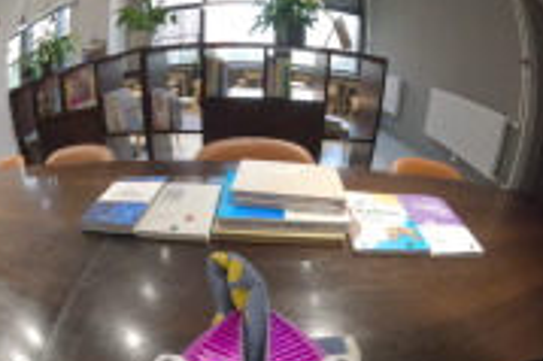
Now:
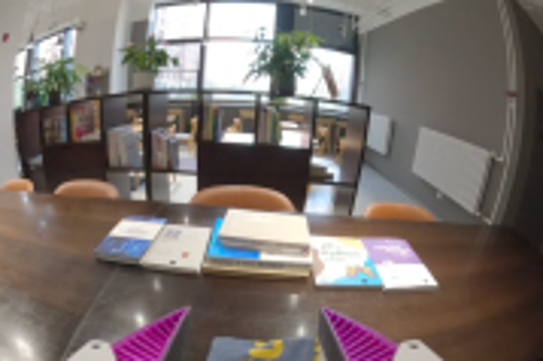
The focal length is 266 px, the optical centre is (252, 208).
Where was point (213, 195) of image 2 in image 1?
[222, 149]
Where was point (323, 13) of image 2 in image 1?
out of view
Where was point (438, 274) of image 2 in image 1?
[481, 239]
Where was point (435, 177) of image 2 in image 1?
[449, 139]
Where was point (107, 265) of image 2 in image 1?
[95, 237]
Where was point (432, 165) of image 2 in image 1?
[445, 127]
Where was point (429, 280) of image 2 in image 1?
[474, 246]
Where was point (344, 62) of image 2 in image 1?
[350, 23]
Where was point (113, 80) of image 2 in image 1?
[111, 51]
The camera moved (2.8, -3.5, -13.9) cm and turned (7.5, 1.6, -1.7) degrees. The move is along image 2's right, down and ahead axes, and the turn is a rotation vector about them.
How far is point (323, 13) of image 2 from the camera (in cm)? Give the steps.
In image 1: out of view, so can't triangulate
Depth ≈ 462.3 cm
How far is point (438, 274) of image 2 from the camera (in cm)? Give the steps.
In image 1: (481, 239)
Lens distortion: too large to triangulate
Depth ≈ 65.4 cm
